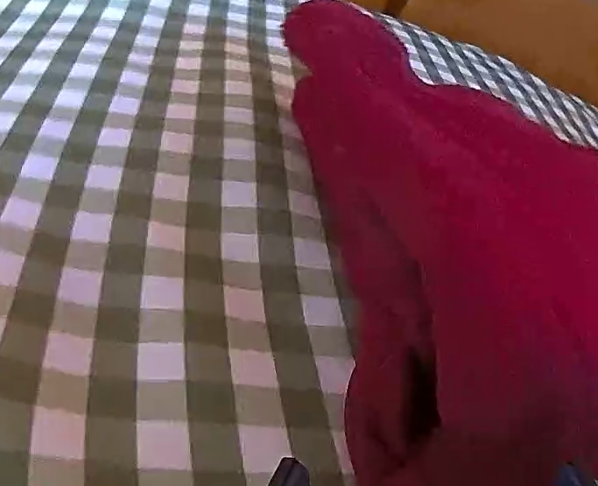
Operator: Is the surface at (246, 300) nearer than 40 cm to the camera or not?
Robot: Yes
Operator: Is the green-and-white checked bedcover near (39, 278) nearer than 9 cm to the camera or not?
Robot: No
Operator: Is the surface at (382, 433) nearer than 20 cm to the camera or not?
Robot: Yes
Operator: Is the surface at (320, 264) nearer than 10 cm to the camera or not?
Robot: No
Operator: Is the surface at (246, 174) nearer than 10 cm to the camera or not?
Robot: No
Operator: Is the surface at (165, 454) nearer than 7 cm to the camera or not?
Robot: No
